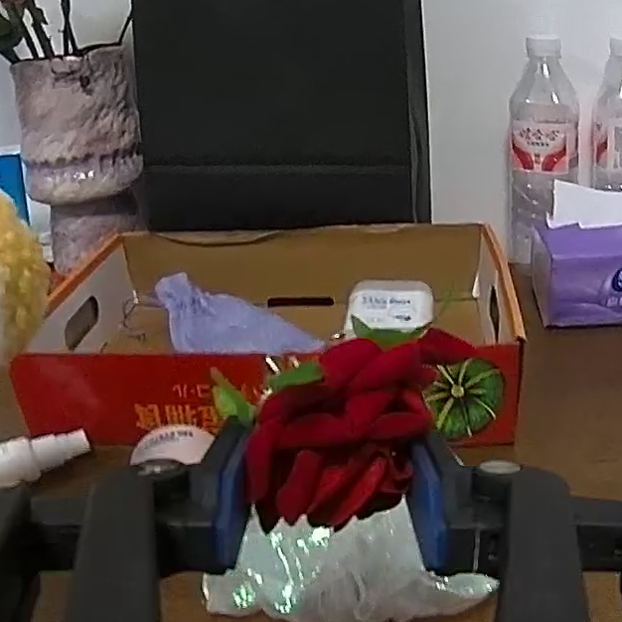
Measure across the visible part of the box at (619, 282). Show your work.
Real size ~ 8.0 cm
Endpoints: (618, 225), (620, 323)
Size in the image = sqrt((620 - 618)**2 + (323 - 225)**2) = 98 px
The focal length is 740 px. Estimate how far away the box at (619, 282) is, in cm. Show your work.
Depth = focal length * real size / size in the image = 740 * 8.0 / 98 = 60.4 cm
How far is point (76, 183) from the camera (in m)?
0.705
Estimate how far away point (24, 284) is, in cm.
21.9
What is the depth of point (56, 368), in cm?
44.8
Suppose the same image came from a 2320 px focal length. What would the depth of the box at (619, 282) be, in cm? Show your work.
Depth = focal length * real size / size in the image = 2320 * 8.0 / 98 = 189.4 cm
